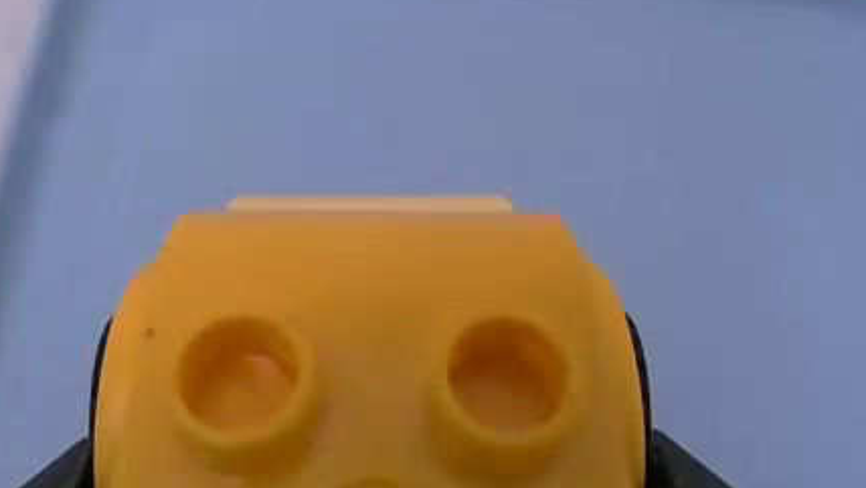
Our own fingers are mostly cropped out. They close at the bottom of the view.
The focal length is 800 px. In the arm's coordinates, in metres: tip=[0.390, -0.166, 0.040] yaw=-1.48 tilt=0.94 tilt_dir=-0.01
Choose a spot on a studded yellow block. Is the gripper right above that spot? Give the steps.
Studded yellow block: at (377, 395)
Where the gripper would land: (374, 482)
Error right in the image: about -0.003 m
Error up in the image: about 0.003 m
Image right, in the arm's axes = (cos(yaw), sin(yaw)) = (cos(-1.48), sin(-1.48)) = (0.091, -0.996)
Image up, in the arm's axes = (-sin(yaw), cos(yaw)) = (0.996, 0.091)
Move = error right * image right + error up * image up = -0.003 * (0.091, -0.996) + 0.003 * (0.996, 0.091) = (0.003, 0.003) m
Goal = tip + move = (0.390, -0.166) + (0.003, 0.003) = (0.393, -0.163) m
Length of the move = sqrt(0.003^2 + 0.003^2) = 0.004 m
Lined up (within 0.02 m)? 0.004 < 0.02, so yes
